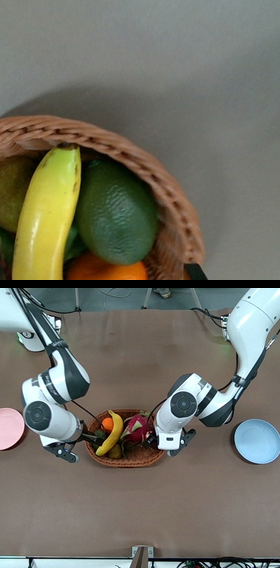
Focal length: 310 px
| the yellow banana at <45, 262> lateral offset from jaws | Left 4 centimeters. |
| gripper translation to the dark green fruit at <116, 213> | Right 1 centimeter / up 1 centimeter / forward 6 centimeters. |
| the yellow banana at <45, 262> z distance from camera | 22 centimeters. |
